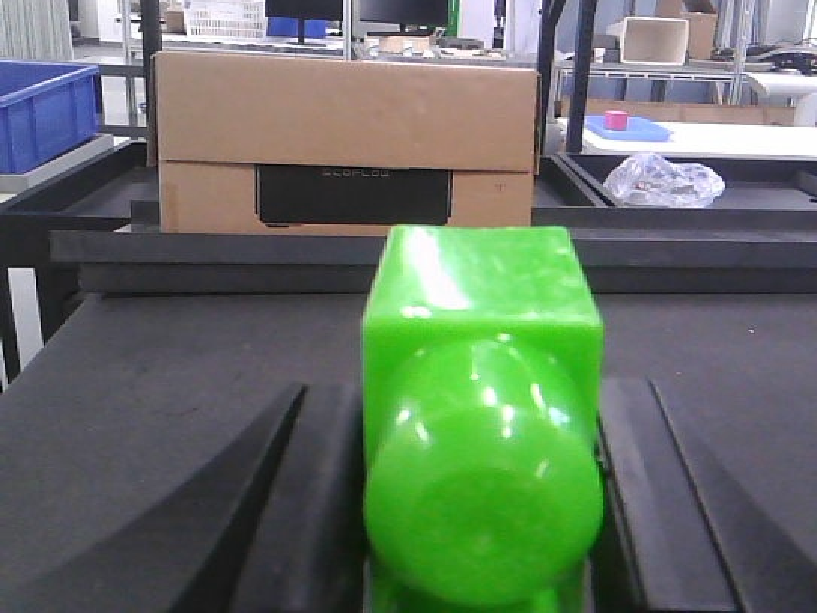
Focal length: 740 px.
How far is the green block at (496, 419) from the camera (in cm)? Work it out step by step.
True size ≈ 2.9 cm
Endpoints: (363, 419), (598, 419)
Apparent size = 598 - 363 = 235 px
Distance = focal length · true size / apparent size = 740 · 2.9 / 235 = 9.1 cm
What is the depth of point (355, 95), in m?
0.870
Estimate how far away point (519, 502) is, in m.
0.083
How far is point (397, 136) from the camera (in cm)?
88.7
